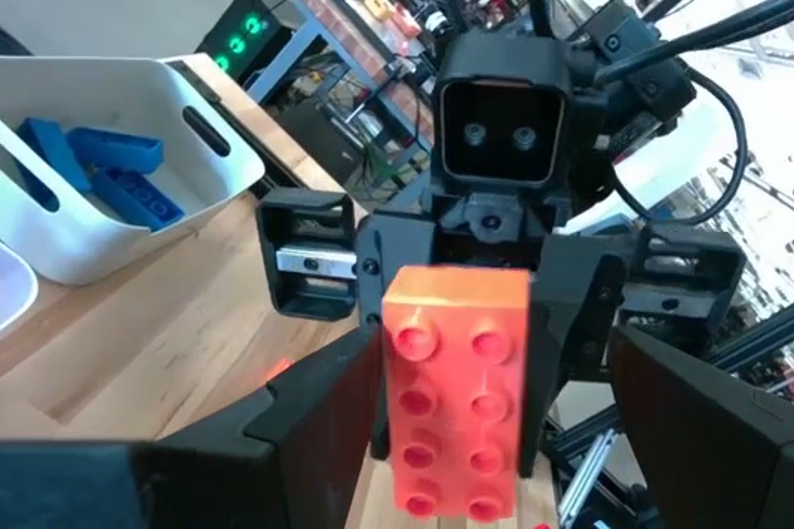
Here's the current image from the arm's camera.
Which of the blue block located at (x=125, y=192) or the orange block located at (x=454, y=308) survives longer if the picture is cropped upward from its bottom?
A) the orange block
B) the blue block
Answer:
B) the blue block
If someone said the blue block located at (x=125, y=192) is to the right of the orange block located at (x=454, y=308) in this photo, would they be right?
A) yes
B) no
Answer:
B) no
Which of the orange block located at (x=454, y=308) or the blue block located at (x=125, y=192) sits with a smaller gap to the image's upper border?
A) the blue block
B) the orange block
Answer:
A) the blue block
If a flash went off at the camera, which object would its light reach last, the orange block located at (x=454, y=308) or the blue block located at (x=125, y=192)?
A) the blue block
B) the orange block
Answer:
A) the blue block
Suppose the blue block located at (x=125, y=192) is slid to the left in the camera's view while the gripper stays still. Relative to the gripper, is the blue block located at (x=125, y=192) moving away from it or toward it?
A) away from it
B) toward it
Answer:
A) away from it
